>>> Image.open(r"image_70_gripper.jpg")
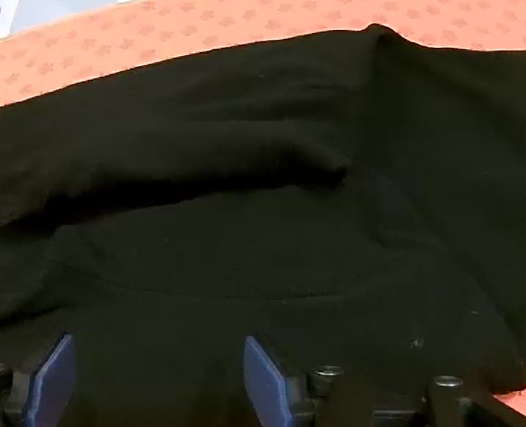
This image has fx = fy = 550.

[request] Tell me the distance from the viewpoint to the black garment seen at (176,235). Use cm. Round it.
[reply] 25 cm.
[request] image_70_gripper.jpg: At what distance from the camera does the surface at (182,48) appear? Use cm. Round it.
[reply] 37 cm.
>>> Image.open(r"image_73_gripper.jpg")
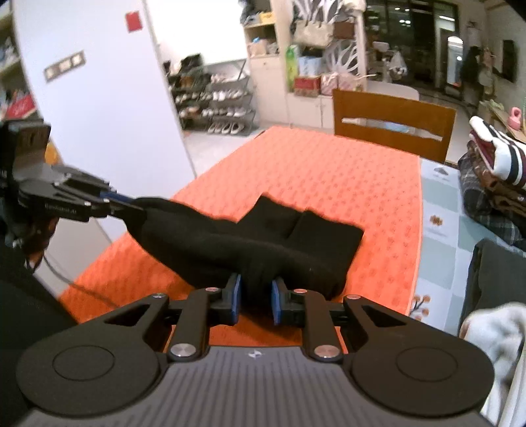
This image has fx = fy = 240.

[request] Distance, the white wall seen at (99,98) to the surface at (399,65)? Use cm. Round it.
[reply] 357 cm.
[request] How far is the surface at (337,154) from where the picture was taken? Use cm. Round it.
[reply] 60 cm.
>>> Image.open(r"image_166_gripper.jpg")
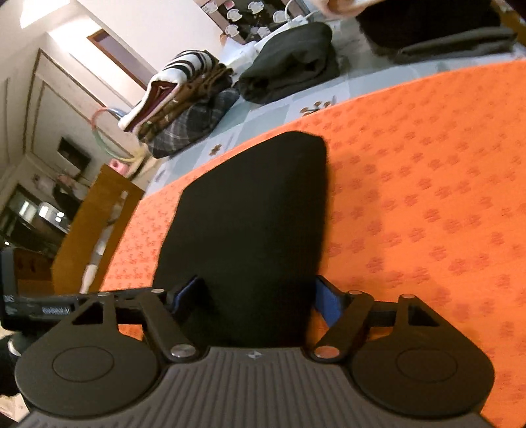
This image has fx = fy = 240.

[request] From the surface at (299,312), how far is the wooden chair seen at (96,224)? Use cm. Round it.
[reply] 67 cm.
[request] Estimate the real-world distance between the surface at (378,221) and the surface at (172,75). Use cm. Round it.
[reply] 44 cm.
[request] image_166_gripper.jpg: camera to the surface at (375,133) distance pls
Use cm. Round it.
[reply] 21 cm.
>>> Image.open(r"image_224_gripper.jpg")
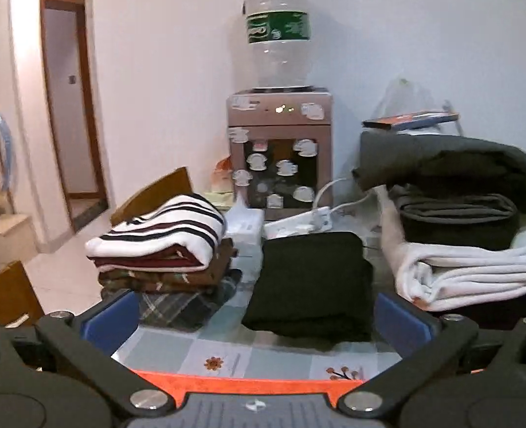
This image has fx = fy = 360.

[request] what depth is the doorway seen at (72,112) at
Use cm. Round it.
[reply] 332 cm.
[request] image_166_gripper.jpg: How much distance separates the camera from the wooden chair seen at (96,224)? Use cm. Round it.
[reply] 59 cm.
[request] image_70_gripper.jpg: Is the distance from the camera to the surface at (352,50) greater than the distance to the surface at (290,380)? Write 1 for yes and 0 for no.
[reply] 1
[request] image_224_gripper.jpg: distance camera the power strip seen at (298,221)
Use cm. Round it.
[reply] 89 cm.
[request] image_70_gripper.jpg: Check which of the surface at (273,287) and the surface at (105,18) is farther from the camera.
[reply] The surface at (105,18).
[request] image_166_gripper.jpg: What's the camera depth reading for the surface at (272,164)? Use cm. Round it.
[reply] 18 cm.
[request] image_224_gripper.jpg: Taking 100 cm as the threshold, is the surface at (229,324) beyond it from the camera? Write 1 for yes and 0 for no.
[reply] 0
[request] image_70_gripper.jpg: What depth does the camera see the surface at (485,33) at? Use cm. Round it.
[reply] 36 cm.
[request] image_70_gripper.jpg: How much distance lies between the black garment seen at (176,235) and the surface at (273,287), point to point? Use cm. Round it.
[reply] 5 cm.
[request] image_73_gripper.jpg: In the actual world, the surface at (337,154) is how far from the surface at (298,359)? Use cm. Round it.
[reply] 62 cm.
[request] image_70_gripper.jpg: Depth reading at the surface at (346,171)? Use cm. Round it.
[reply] 25 cm.
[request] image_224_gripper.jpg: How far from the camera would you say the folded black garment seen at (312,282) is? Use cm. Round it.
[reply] 57 cm.
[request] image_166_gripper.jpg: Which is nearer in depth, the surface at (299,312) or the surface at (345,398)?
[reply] The surface at (345,398).
